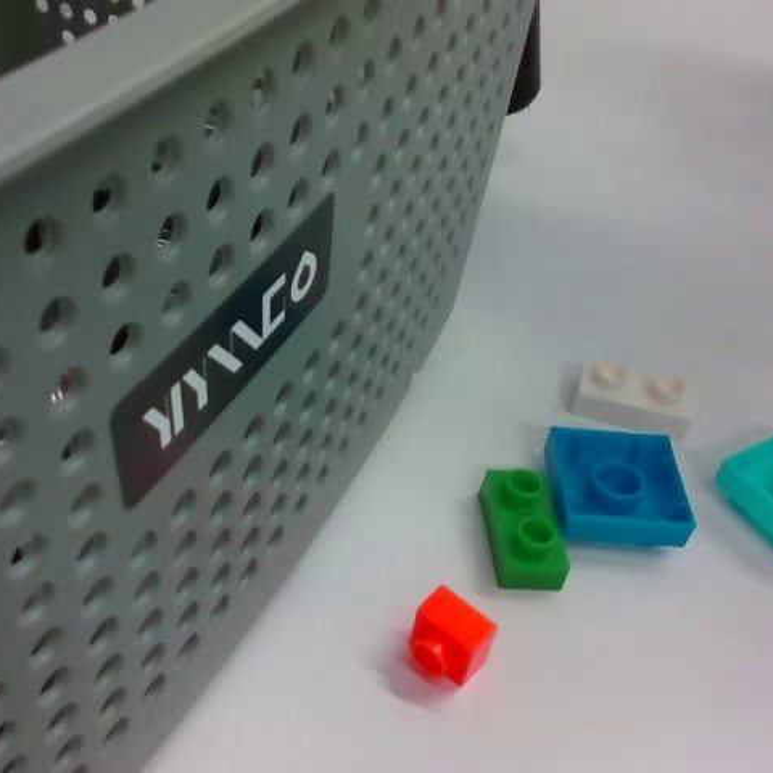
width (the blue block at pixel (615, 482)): 3.4 centimetres
